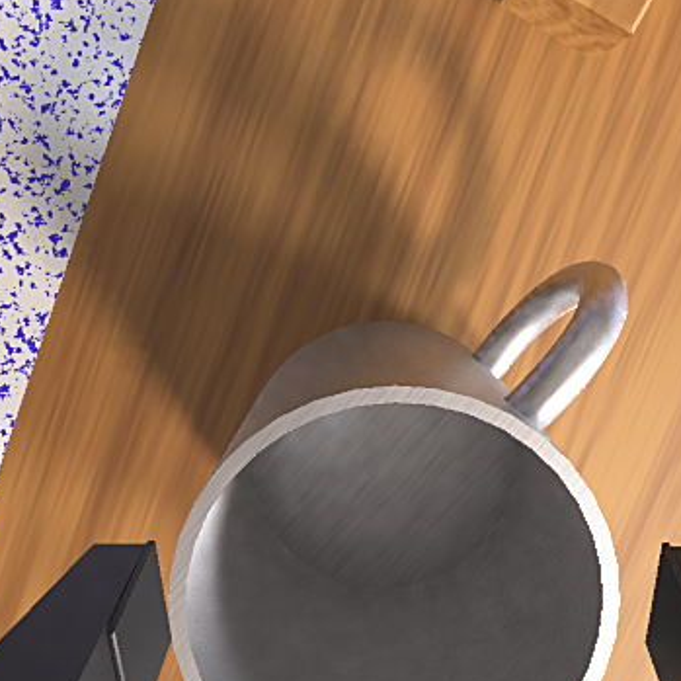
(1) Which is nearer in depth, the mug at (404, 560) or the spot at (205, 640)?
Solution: spot at (205, 640)
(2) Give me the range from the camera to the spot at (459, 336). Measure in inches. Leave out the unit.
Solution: 9
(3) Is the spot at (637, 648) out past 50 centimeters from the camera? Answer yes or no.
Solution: No
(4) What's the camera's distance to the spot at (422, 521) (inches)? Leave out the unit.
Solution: 9
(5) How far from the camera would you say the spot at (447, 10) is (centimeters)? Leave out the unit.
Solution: 21
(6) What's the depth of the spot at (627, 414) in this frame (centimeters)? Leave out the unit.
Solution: 22
